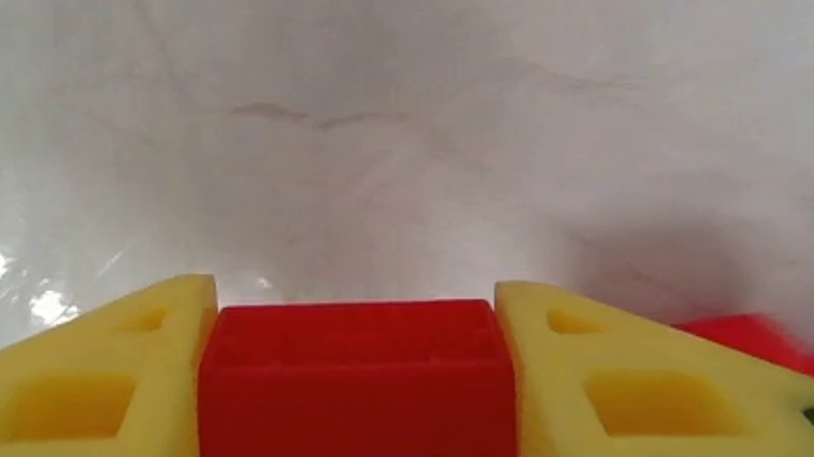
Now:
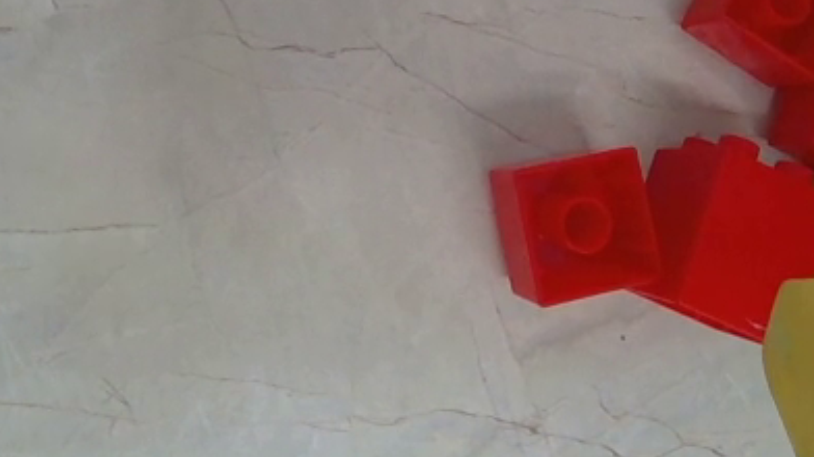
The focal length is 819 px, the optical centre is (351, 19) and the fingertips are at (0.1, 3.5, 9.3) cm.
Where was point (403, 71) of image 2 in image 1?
[445, 163]
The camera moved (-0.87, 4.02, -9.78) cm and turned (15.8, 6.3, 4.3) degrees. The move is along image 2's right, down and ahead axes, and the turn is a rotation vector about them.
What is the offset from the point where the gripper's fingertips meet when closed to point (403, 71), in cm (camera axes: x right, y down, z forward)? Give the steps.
Match in image 1: (445, 163)
Lens distortion: small
With the camera's turn undone = (445, 163) rotated by (-15.8, -6.3, -4.3) degrees = (379, 407)
Disparity in y = 407 - 71 = 336 px
Pixels from centre = 407 - 19 = 388 px
Depth = (focal length * move down - pixels from centre * move ahead) / disparity = (819 * 4.02 - 388 * (-9.78)) / 336 = (3292.38 - (-3794.64)) / 336 = 7087.02 / 336 = 21.1 cm
Right of the camera = (x - centre x) * depth / focal length = (403 - 351) * 21.1 / 819 = 1.3 cm
Down from the camera = (y - centre y) * depth / focal length = (71 - 19) * 21.1 / 819 = 1.3 cm
Offset = (right, down, depth) - fingertips = (1.3, 1.3, 21.1) - (0.1, 3.5, 9.3) = (1.2, -2.2, 11.8) cm
Between the fingers? no
